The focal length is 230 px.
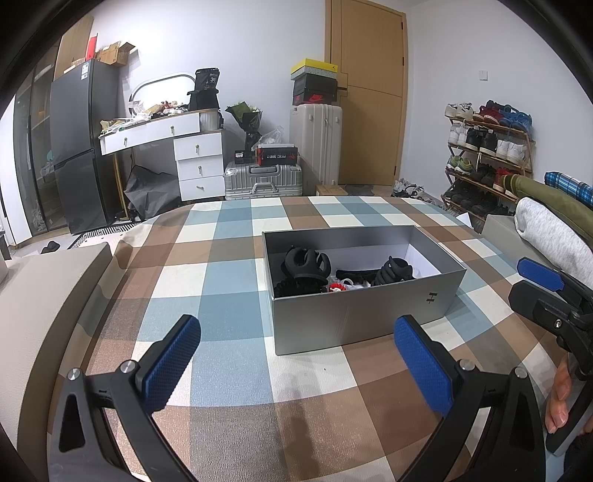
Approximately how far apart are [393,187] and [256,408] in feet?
8.197

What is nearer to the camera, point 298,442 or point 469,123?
point 298,442

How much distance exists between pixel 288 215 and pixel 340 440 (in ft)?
1.197

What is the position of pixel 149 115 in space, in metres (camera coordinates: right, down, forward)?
(-1.016, -0.957, 1.118)

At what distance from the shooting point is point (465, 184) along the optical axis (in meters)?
1.313

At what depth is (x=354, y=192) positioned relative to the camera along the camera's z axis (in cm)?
196.5

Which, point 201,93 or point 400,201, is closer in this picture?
point 400,201

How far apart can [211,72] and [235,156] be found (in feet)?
2.135

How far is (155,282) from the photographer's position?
24.0 centimetres

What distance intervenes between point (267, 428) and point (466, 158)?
1.829m

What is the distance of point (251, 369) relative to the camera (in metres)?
0.161

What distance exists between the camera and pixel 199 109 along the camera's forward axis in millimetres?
1205

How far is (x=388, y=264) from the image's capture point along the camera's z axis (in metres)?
0.213

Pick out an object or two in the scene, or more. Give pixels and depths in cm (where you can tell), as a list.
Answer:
- grey open box (355, 315): 16.4 cm
- shoe rack (485, 159)
- checked cloth (229, 267): 27.6 cm

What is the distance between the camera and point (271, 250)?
22.8cm

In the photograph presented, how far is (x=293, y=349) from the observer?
17.0cm

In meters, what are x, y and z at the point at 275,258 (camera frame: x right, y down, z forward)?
(-0.022, 0.005, 0.233)
